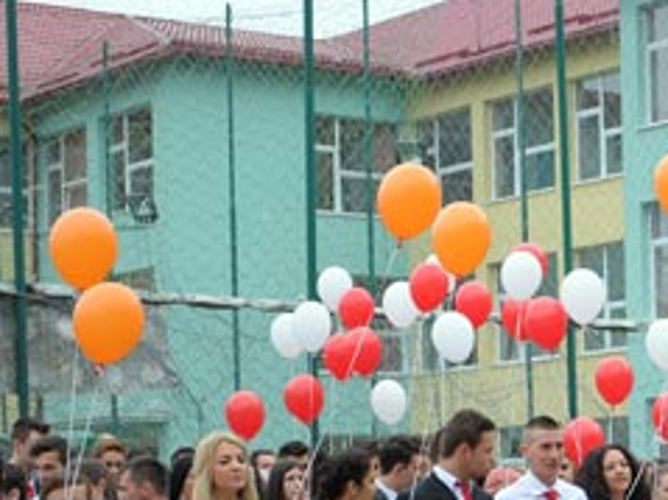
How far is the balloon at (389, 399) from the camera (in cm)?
1598.4
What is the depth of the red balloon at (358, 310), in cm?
1535.2
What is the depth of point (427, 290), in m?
14.15
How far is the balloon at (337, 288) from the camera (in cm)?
1599.6
